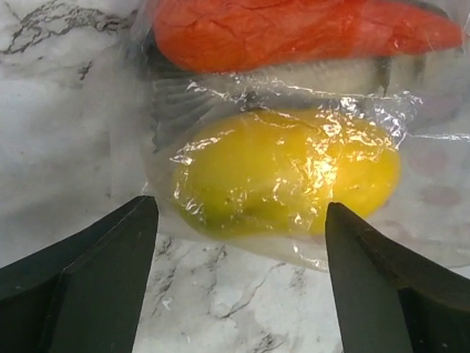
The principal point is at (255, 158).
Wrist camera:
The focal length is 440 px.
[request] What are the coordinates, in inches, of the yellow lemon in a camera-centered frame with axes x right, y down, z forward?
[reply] (0.1, 0.2, 6.3)
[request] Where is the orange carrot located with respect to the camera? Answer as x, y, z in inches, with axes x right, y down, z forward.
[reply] (-0.5, -2.0, 6.1)
